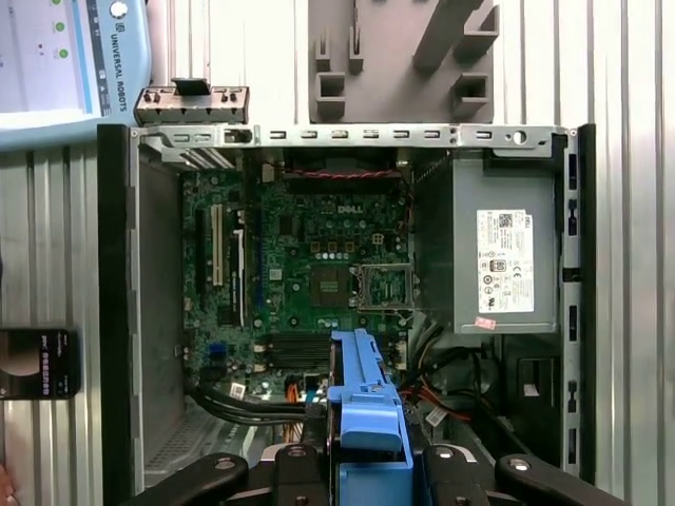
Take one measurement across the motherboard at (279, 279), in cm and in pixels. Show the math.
Real span ≈ 24.5 cm
Edge pixels: (184, 281), (413, 278)
Span in the image = √((413 − 184)² + (281 − 278)²) = 229 px
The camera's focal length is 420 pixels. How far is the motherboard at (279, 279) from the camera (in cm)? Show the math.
Distance = focal length × real span ÷ span in the image = 420 × 24.5 ÷ 229 = 44.9 cm
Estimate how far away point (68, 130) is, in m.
0.428
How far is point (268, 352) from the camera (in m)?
0.449
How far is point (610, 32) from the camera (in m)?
0.472
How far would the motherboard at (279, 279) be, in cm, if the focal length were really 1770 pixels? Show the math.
Distance = focal length × real span ÷ span in the image = 1770 × 24.5 ÷ 229 = 189.4 cm
